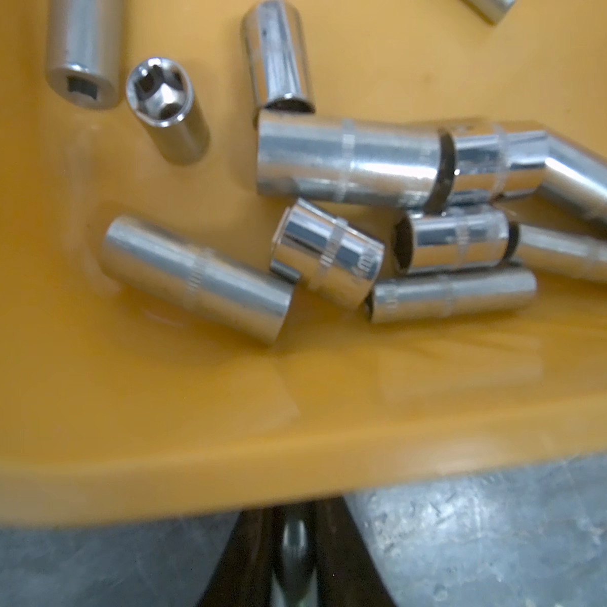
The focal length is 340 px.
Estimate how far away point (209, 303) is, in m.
0.083
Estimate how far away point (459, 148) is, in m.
0.085
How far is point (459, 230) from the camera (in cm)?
8.6
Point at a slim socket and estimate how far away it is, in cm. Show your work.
Pixel: (149, 258)
Edges: (104, 238), (285, 316)
Span in the image = √((285 - 104)² + (316 - 238)²) = 197 px
Physical span ≈ 4.7 cm
Distance from the camera = focal length · physical span / span in the image = 340 · 4.7 / 197 = 8.1 cm
